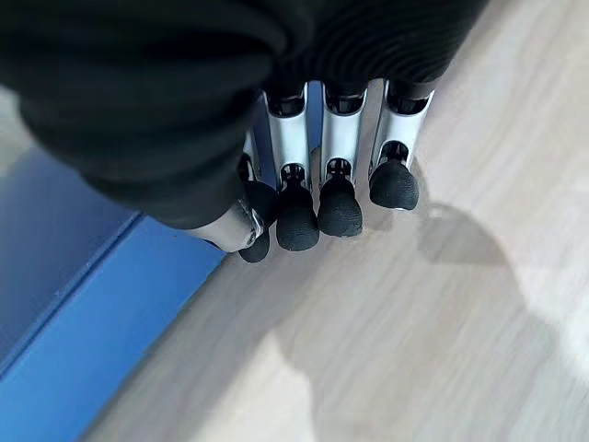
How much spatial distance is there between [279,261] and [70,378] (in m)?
0.118

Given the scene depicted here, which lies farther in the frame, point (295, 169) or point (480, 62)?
point (480, 62)

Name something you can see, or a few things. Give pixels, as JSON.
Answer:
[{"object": "pale wooden shelf board", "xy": [433, 313]}, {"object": "flat blue folder", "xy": [83, 331]}]

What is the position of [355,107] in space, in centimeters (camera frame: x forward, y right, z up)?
(10.7, 2.8, 4.7)

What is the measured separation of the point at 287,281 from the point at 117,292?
0.084 m

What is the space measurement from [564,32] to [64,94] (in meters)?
0.267

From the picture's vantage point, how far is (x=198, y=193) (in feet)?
0.218

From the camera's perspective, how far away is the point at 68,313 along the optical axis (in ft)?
0.395

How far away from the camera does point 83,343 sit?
133mm

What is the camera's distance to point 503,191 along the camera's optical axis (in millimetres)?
143

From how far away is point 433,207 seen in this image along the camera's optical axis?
0.153m

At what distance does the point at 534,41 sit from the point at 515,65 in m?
0.023

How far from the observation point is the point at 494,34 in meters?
0.193

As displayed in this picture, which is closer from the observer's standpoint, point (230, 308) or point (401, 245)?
point (401, 245)

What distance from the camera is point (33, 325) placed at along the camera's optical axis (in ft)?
0.388

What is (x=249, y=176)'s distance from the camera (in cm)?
11.7

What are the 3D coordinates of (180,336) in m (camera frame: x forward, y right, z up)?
(0.174, -0.059, -0.061)

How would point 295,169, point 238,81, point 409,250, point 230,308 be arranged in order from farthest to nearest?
point 230,308, point 409,250, point 295,169, point 238,81
